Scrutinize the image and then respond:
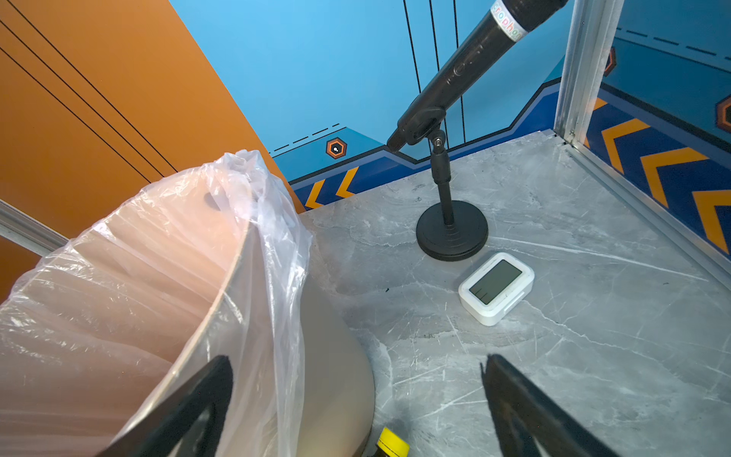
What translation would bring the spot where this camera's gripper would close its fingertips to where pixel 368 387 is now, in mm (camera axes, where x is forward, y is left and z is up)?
(212, -15, -136)

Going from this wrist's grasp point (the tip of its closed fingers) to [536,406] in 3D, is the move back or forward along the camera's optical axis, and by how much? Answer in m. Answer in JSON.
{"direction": "back", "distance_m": 0.027}

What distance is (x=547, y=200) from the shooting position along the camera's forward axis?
414mm

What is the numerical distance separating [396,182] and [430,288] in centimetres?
25.3

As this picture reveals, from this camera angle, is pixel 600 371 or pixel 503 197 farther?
pixel 503 197

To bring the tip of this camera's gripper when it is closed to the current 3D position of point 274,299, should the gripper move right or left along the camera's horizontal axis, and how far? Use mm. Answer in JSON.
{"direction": "left", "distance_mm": 42}

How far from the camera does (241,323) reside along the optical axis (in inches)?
4.57

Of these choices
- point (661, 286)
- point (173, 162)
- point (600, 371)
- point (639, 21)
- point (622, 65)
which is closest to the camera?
point (600, 371)

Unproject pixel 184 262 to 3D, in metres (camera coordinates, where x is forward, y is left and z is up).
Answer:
(0.275, 0.185, -0.041)

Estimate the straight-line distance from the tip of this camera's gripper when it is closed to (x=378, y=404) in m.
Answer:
0.28

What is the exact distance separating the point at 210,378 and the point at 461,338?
32.5 cm

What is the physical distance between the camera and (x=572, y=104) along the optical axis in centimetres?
48.0

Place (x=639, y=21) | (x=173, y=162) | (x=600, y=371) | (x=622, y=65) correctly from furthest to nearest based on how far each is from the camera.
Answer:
(x=173, y=162)
(x=622, y=65)
(x=639, y=21)
(x=600, y=371)

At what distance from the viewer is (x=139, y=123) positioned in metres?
0.48

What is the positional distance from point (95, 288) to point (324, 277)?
12.04 inches

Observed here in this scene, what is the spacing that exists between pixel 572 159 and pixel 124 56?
76.2cm

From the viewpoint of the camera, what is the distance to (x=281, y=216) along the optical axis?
15.2 centimetres

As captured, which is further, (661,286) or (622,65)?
(622,65)

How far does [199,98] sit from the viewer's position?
1.512 feet

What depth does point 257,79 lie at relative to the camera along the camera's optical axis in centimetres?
44.6

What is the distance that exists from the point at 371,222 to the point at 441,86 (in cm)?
29.9

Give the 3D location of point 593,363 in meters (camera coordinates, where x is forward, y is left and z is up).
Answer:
(0.274, -0.253, -0.142)

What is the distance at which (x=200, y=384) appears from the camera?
0.08 meters

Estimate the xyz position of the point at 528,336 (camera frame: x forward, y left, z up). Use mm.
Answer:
(309, -207, -130)

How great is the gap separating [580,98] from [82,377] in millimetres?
759

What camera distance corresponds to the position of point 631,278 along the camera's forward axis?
308mm

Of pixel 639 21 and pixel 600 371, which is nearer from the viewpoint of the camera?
pixel 600 371
